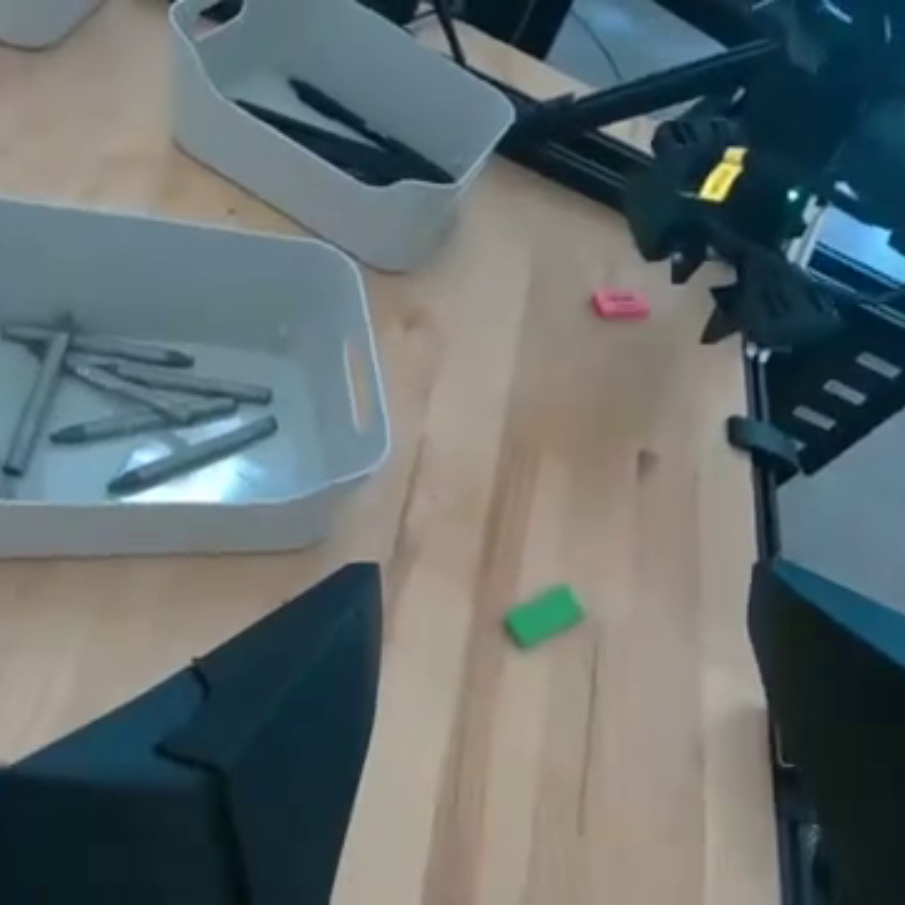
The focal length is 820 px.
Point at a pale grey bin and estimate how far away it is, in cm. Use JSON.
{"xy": [235, 297], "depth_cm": 42.0}
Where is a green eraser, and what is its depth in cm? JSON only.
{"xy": [544, 617], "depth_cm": 42.9}
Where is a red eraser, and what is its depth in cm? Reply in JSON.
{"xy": [622, 302], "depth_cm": 61.0}
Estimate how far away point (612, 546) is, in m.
0.482
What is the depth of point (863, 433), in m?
0.828
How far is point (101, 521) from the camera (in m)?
0.328
